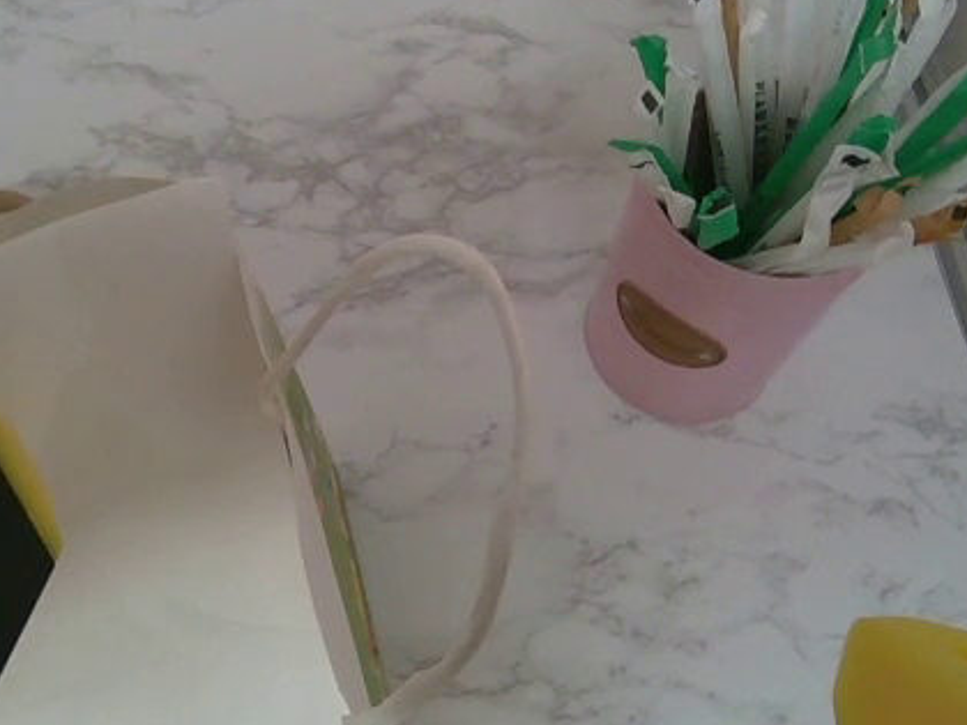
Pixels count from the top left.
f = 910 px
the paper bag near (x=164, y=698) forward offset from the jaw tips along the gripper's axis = 0.100 meters
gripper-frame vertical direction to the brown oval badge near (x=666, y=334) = down
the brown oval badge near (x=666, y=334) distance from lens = 0.414 meters
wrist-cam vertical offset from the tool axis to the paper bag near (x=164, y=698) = down: 0.117 meters
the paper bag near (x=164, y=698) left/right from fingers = left: 0.059 meters
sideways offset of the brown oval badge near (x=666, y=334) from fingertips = right: 0.124 meters
